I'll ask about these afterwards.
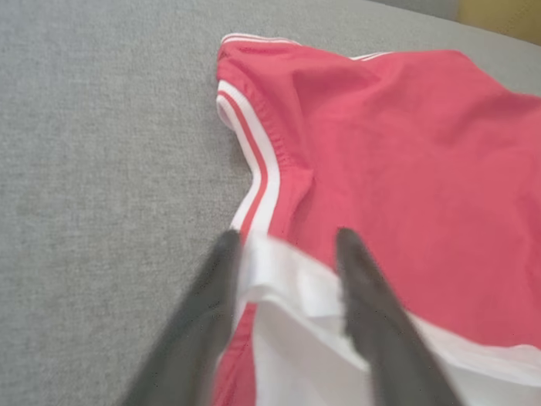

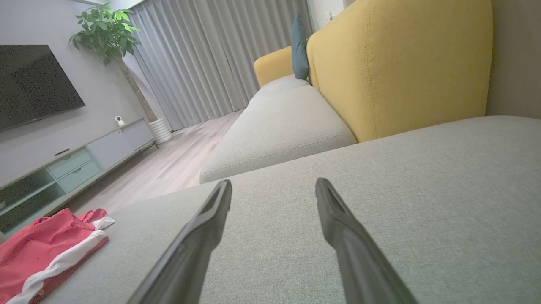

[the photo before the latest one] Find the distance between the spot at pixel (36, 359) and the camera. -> 4.9 inches.
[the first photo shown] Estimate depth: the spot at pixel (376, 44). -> 11.3 inches.
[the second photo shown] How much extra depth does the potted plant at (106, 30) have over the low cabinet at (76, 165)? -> 23.3 inches.
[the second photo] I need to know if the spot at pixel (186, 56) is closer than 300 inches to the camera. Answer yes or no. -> Yes.
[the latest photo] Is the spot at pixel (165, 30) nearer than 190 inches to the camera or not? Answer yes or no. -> Yes.
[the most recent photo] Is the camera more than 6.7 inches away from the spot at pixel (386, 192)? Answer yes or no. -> Yes.
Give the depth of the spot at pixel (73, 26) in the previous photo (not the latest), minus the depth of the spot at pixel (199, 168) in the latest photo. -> -62.1 inches.
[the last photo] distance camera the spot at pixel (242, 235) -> 12.0 inches.
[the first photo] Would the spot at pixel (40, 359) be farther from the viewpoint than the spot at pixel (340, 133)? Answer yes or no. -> No.
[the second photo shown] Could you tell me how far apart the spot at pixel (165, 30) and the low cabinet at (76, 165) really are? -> 102.9 inches.
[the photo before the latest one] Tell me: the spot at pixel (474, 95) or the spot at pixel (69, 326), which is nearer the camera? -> The spot at pixel (69, 326).
